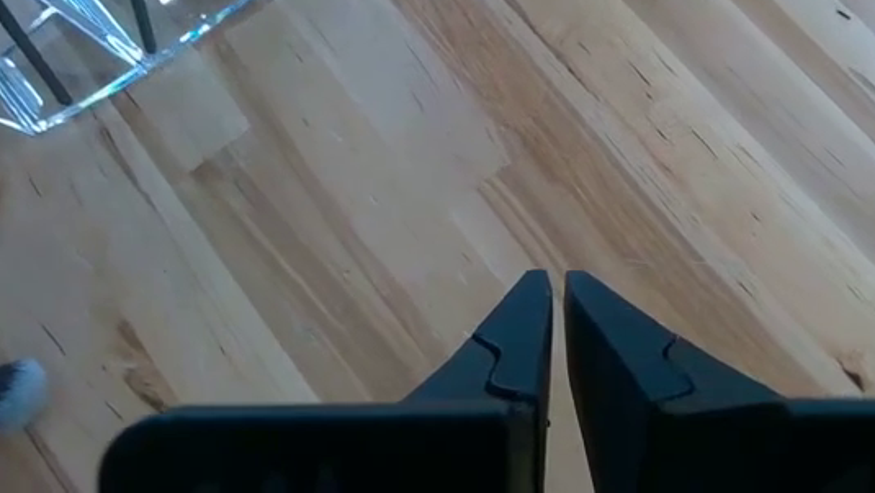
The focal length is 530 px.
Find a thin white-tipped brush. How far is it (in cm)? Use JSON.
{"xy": [15, 380], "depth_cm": 20.3}
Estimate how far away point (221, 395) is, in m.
0.21
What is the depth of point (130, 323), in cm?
22.0
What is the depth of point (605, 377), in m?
0.07
